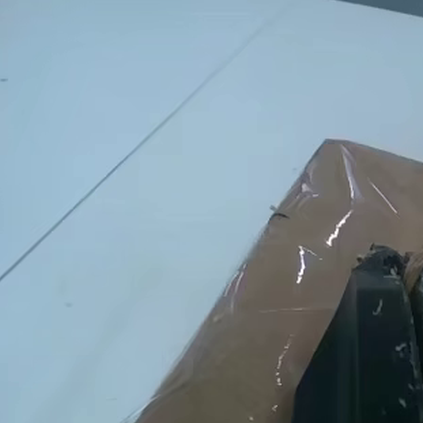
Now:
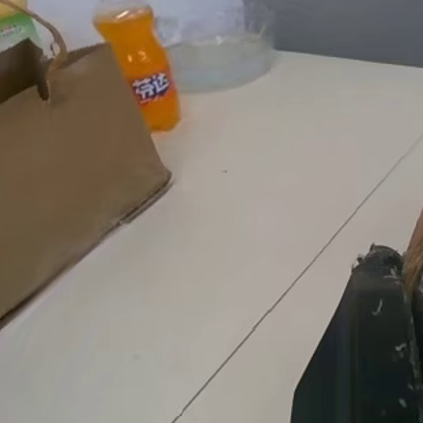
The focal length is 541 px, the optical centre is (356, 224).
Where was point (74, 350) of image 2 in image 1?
out of view
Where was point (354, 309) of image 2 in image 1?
on the gripper
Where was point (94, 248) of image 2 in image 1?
out of view
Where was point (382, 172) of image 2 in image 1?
[189, 87]
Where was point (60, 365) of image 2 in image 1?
out of view
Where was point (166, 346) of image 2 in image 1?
out of view
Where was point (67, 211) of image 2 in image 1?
out of view
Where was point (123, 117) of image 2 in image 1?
out of view
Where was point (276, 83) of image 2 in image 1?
out of view
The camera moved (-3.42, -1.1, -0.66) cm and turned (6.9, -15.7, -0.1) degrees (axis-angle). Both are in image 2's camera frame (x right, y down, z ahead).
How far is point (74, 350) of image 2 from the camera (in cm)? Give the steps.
Match in image 1: out of view, so can't triangulate
Depth ~ 33.0 cm
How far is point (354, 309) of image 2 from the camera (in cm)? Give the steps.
Match in image 1: it moves with the camera, so can't triangulate
Depth ~ 7.3 cm
